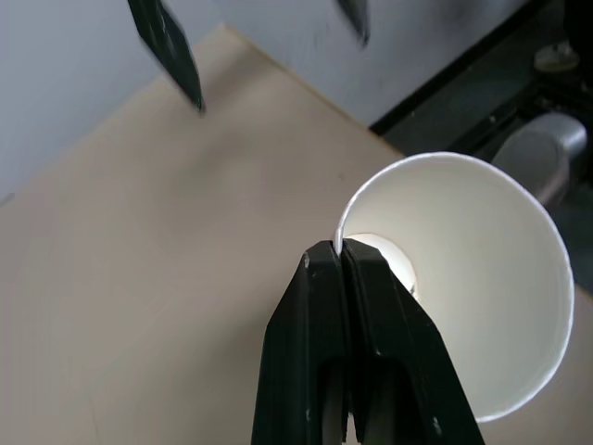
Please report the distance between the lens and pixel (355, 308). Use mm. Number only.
68

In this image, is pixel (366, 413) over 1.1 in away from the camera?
yes

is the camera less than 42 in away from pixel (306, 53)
yes

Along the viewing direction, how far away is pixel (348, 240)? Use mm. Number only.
93

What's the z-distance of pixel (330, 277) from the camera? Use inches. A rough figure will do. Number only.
3

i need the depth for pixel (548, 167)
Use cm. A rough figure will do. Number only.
42

